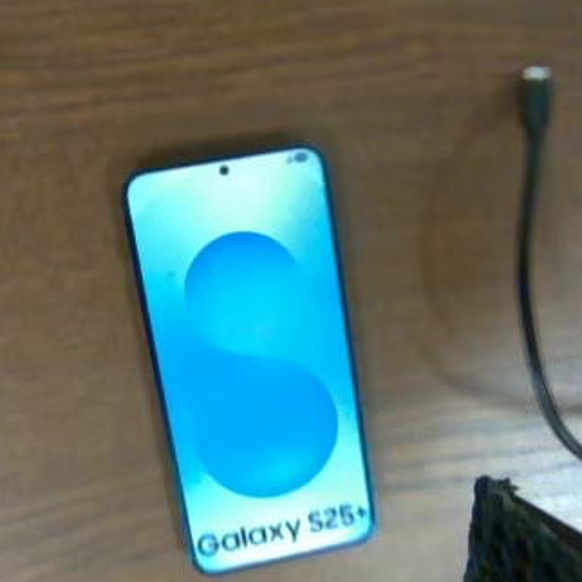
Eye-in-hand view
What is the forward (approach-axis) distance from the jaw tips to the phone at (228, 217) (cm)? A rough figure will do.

The phone at (228, 217) is 14 cm ahead.

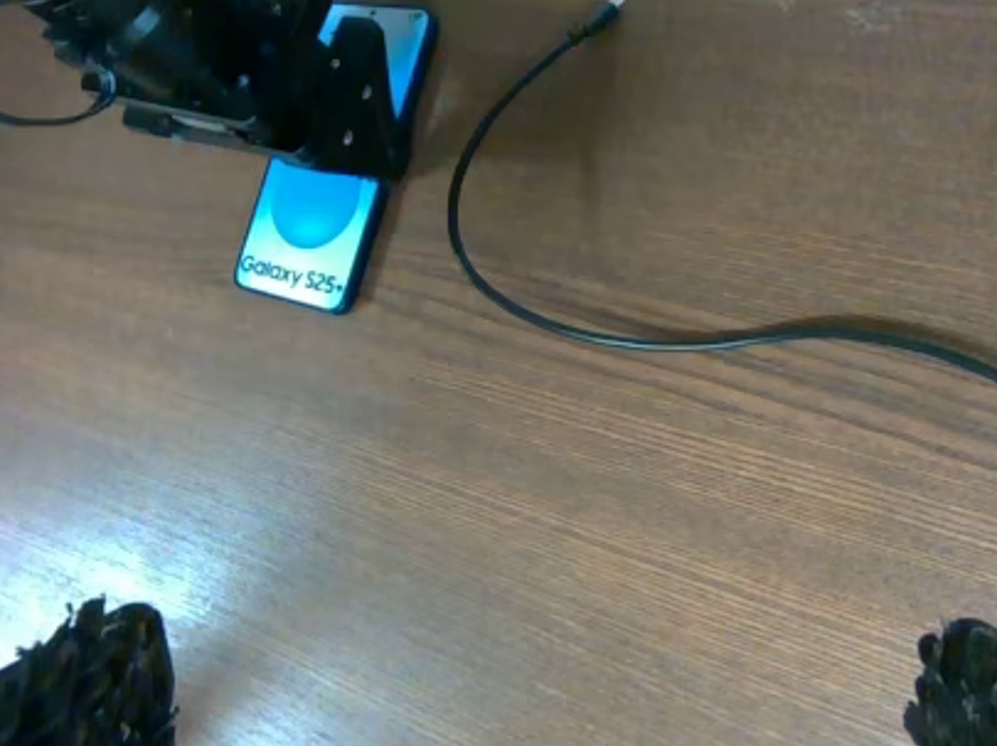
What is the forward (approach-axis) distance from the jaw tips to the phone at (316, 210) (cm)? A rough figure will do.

The phone at (316, 210) is 32 cm ahead.

